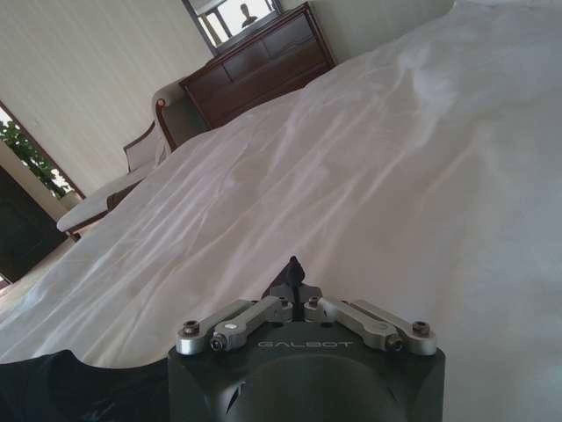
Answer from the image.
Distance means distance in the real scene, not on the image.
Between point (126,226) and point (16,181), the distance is 451.1 centimeters.
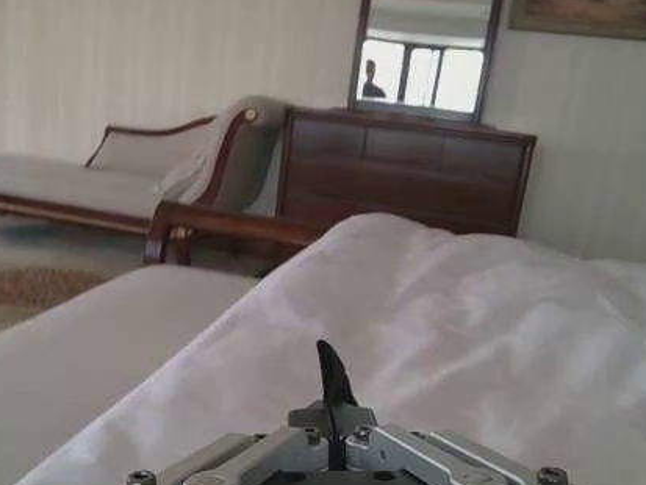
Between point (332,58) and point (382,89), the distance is 32.5 centimeters.
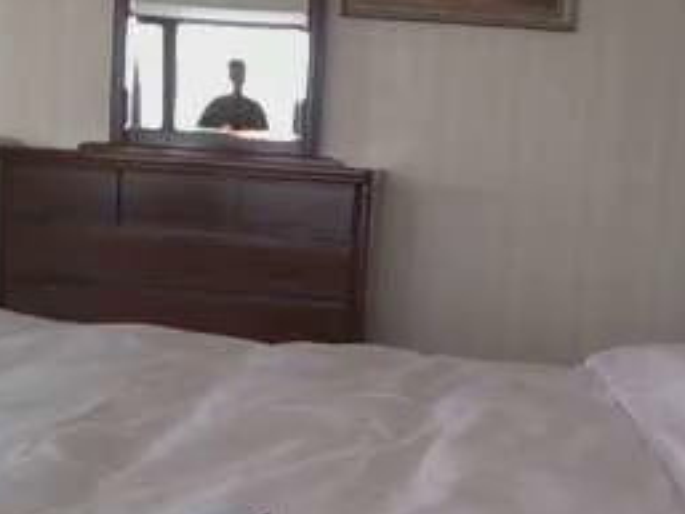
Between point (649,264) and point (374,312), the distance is 98.1 centimeters.
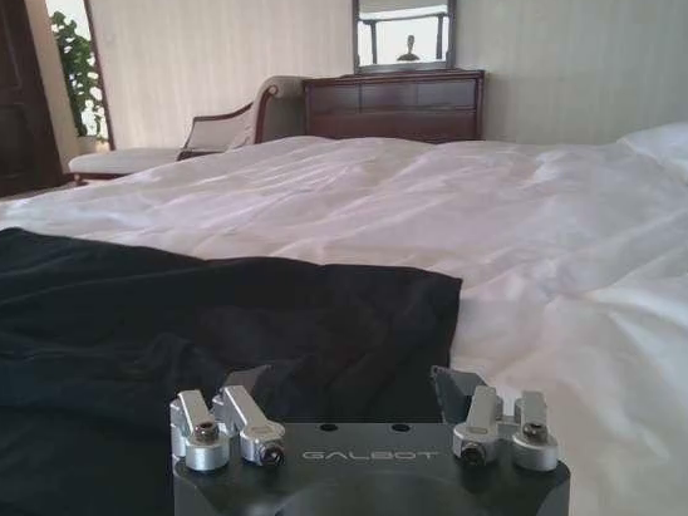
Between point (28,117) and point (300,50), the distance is 277.6 centimeters.
